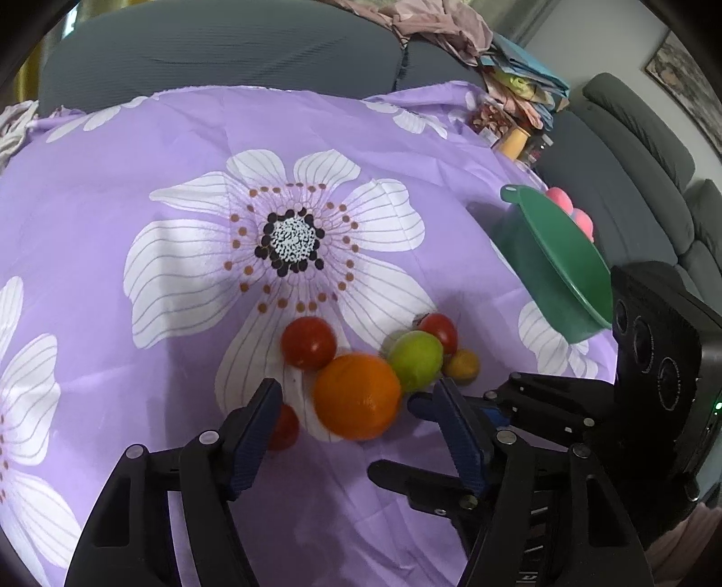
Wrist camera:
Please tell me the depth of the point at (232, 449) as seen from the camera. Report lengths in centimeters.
About 6.9 cm from the camera.

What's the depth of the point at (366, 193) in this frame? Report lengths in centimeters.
Its depth is about 21.3 cm.

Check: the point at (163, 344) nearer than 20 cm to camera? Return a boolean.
True

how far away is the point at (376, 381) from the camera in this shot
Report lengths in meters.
I'd estimate 0.128 m.

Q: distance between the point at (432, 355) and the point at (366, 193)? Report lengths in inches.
Around 5.5 in.

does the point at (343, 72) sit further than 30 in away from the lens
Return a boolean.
False

